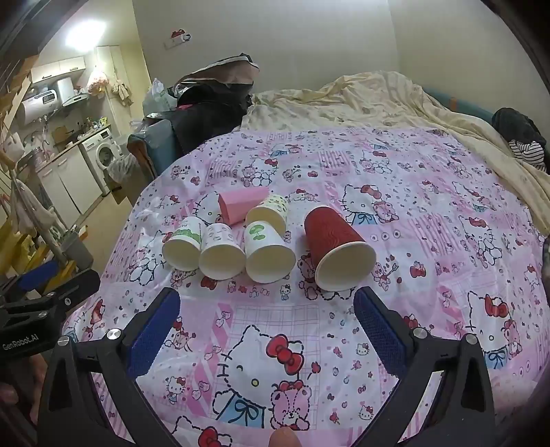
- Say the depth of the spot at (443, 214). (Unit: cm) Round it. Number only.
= 32
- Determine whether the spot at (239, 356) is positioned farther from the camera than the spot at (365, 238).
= Nope
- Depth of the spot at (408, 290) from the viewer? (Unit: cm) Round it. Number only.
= 25
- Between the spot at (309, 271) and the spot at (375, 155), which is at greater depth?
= spot at (375, 155)
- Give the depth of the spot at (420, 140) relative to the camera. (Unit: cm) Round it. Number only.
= 62
